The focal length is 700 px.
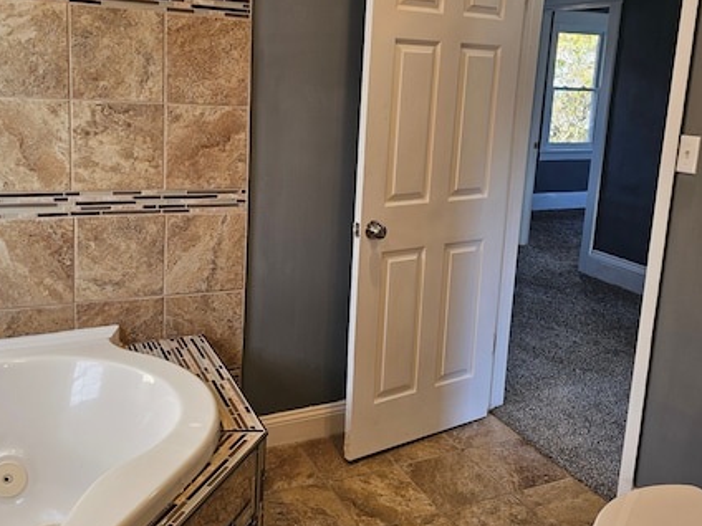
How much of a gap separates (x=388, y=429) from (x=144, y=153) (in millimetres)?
1350

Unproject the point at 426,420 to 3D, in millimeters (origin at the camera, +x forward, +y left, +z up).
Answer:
(2782, -292, -615)

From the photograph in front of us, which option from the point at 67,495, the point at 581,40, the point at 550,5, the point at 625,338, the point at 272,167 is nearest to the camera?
the point at 67,495

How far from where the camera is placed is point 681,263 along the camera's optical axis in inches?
84.0

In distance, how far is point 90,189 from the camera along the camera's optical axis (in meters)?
2.12

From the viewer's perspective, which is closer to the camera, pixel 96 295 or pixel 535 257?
pixel 96 295

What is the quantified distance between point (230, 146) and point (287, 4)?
0.51m

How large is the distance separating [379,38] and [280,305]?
1.00 m

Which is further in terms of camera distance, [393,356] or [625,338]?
[625,338]

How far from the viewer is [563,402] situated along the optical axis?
3.16m

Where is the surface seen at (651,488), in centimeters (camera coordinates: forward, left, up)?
(183, -75, -56)

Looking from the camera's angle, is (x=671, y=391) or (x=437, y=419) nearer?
(x=671, y=391)

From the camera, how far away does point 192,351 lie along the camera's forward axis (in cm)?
226

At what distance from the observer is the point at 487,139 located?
8.56 ft

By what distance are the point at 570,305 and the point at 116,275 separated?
3149mm

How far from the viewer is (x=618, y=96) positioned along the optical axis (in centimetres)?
496

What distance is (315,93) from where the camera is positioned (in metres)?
2.40

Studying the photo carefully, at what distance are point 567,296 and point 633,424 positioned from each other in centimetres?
243

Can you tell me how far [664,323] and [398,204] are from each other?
920 millimetres

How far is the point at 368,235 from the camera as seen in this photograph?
7.85 feet

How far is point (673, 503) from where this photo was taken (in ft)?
5.81

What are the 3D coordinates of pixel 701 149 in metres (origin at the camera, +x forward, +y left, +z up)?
(2.03, -1.01, 0.33)

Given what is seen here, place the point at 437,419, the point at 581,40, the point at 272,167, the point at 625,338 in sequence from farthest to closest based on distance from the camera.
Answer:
the point at 581,40 > the point at 625,338 > the point at 437,419 > the point at 272,167
